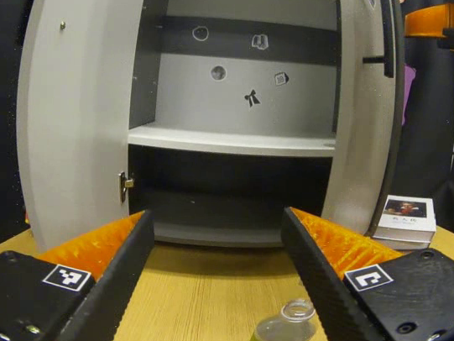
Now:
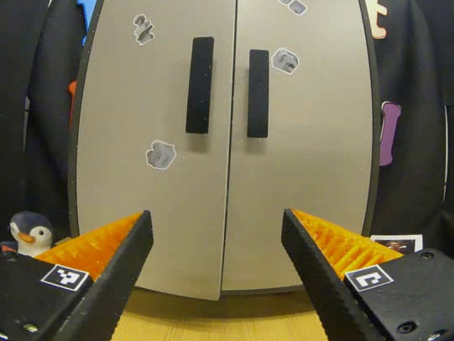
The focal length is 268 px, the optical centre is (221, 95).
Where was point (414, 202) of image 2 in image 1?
[424, 168]
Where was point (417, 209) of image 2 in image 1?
[427, 175]
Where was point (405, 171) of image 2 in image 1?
[417, 135]
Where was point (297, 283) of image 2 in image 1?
hidden
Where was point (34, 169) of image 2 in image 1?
hidden
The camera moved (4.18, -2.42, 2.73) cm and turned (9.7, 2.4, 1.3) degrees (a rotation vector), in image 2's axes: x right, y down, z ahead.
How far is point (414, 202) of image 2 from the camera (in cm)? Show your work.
Same point in image 1: (424, 168)
Lens distortion: too large to triangulate
Depth ≈ 85.1 cm
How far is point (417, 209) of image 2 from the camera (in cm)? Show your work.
Same point in image 1: (427, 175)
Lens distortion: too large to triangulate
Depth ≈ 84.7 cm
